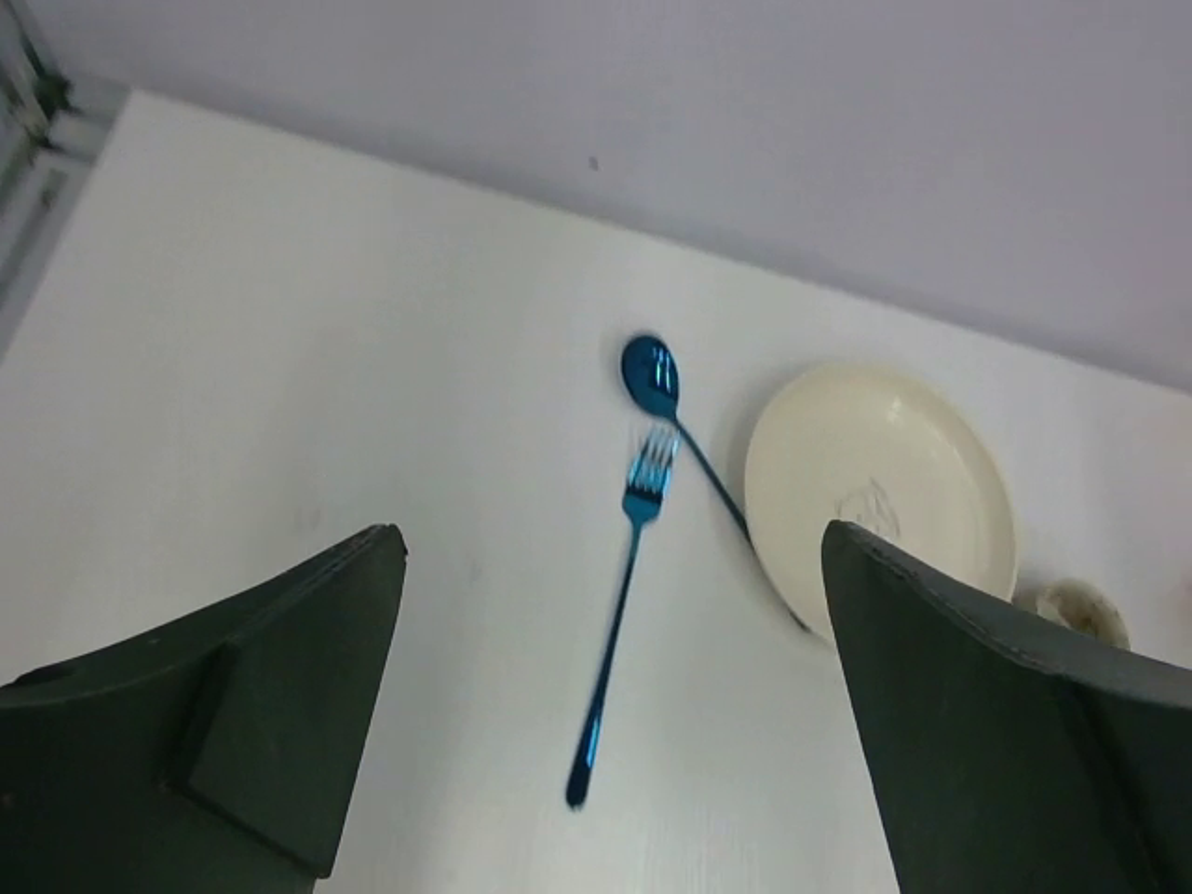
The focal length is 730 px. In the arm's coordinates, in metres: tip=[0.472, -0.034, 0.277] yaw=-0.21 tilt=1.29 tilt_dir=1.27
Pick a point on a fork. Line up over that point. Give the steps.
Fork: at (647, 483)
Where the gripper would land: (464, 670)
Gap right in the image ≈ 0.101 m
Gap up in the image ≈ 0.112 m
Image right, in the arm's axes = (cos(yaw), sin(yaw)) = (cos(-0.21), sin(-0.21)) = (0.978, -0.208)
Image up, in the arm's axes = (-sin(yaw), cos(yaw)) = (0.208, 0.978)
Move = gap right × image right + gap up × image up = 0.101 × (0.978, -0.208) + 0.112 × (0.208, 0.978) = (0.122, 0.089) m
New position = tip + move = (0.472, -0.034) + (0.122, 0.089) = (0.594, 0.055) m
Distance to move = √(0.122² + 0.089²) = 0.151 m
Lined up already (within 0.02 m)? 0.151 ≥ 0.02, so no
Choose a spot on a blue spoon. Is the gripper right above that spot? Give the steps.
Blue spoon: at (647, 362)
Where the gripper would land: (464, 670)
Gap right in the image ≈ 0.095 m
Gap up in the image ≈ 0.184 m
Image right, in the arm's axes = (cos(yaw), sin(yaw)) = (cos(-0.21), sin(-0.21)) = (0.978, -0.208)
Image up, in the arm's axes = (-sin(yaw), cos(yaw)) = (0.208, 0.978)
Move = gap right × image right + gap up × image up = 0.095 × (0.978, -0.208) + 0.184 × (0.208, 0.978) = (0.131, 0.160) m
New position = tip + move = (0.472, -0.034) + (0.131, 0.160) = (0.603, 0.126) m
Distance to move = √(0.131² + 0.160²) = 0.207 m
Lined up (within 0.02 m)? 0.207 ≥ 0.02, so no
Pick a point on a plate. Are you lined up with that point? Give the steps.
Plate: at (859, 446)
Where the gripper would land: (464, 670)
Gap right in the image ≈ 0.253 m
Gap up in the image ≈ 0.155 m
Image right, in the arm's axes = (cos(yaw), sin(yaw)) = (cos(-0.21), sin(-0.21)) = (0.978, -0.208)
Image up, in the arm's axes = (-sin(yaw), cos(yaw)) = (0.208, 0.978)
Move = gap right × image right + gap up × image up = 0.253 × (0.978, -0.208) + 0.155 × (0.208, 0.978) = (0.280, 0.099) m
New position = tip + move = (0.472, -0.034) + (0.280, 0.099) = (0.752, 0.065) m
Distance to move = √(0.280² + 0.099²) = 0.297 m
Lined up (within 0.02 m)? 0.297 ≥ 0.02, so no
